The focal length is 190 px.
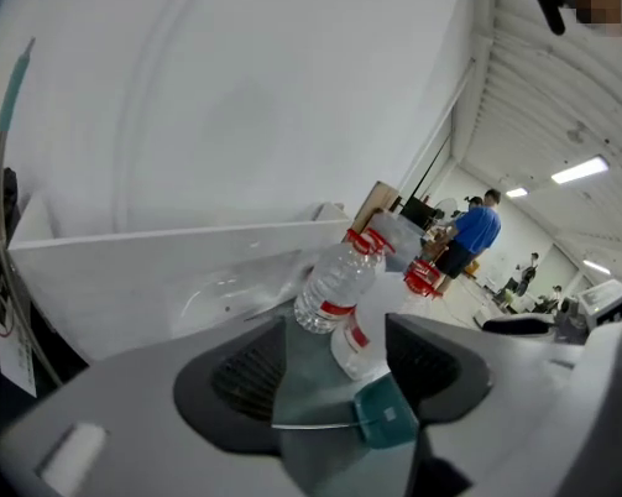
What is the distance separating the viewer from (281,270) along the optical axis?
716 mm

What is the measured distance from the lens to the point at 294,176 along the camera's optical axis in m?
0.700

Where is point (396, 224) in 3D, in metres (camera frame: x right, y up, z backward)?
(0.699, 0.192, -1.416)

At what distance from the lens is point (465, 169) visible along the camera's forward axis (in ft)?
14.019

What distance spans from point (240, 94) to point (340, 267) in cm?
63.0

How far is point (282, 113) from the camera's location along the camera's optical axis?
476mm

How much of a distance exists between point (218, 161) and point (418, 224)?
2.677 m

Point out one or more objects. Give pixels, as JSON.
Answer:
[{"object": "pan", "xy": [385, 417]}]

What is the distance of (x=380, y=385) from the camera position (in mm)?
538

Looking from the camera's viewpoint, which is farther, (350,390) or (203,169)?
(350,390)

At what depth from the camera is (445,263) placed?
1.792 meters

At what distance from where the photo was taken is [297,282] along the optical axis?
878 mm

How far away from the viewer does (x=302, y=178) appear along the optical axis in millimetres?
738

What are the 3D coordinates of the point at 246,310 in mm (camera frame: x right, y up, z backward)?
(-270, -263, -762)

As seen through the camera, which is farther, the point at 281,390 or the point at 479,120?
the point at 479,120

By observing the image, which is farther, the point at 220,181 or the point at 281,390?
the point at 281,390

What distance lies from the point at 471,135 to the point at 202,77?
4898 mm

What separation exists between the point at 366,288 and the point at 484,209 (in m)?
1.803
